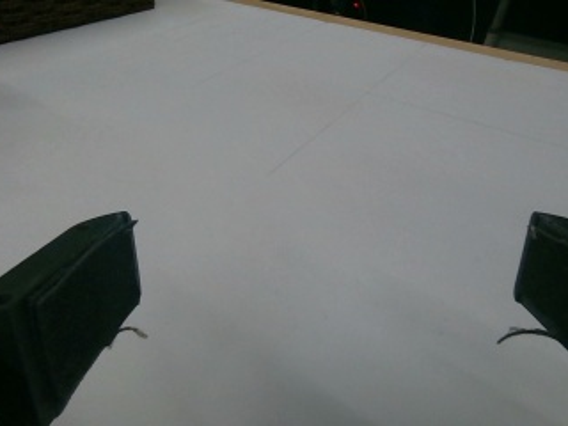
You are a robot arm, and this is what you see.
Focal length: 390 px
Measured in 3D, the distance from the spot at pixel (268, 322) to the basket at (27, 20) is 40.8 centimeters.
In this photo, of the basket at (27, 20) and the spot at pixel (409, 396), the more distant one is the basket at (27, 20).
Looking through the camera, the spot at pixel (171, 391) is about 12.4 centimeters away.
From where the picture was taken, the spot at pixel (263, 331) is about 14.0 centimeters away.
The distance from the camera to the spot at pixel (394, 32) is 47.2 centimeters.
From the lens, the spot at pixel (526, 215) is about 19.3 centimeters away.
